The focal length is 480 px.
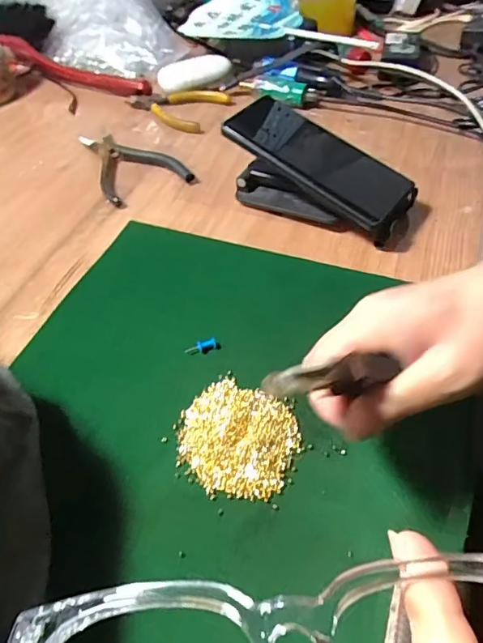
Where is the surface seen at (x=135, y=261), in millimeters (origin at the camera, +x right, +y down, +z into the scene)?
(-92, -52, 420)

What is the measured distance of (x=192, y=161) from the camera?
0.52 m

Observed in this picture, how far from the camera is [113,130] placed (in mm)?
559

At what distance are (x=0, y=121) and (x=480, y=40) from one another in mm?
631

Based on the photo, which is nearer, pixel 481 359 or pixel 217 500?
pixel 481 359

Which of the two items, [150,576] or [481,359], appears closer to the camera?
[481,359]

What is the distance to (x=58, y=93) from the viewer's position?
2.125 ft

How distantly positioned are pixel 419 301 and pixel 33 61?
0.67 m

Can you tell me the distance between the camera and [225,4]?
658 millimetres

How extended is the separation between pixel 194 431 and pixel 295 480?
2.72 inches

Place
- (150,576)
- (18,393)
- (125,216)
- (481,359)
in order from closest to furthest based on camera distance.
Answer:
1. (481,359)
2. (150,576)
3. (18,393)
4. (125,216)

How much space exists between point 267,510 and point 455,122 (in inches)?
17.80

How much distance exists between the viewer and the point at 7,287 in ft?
1.34

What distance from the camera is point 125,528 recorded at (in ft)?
0.91

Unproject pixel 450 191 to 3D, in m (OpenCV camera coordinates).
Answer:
(0.197, -0.122, 0.454)

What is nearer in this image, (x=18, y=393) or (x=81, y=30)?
(x=18, y=393)

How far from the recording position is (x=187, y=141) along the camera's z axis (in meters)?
0.55

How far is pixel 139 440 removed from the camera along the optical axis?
307mm

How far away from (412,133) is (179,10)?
47.8 centimetres

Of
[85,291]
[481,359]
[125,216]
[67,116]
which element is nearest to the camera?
[481,359]

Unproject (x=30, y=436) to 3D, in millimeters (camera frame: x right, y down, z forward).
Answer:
(-121, 66, 277)

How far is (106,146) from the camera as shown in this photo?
20.55 inches
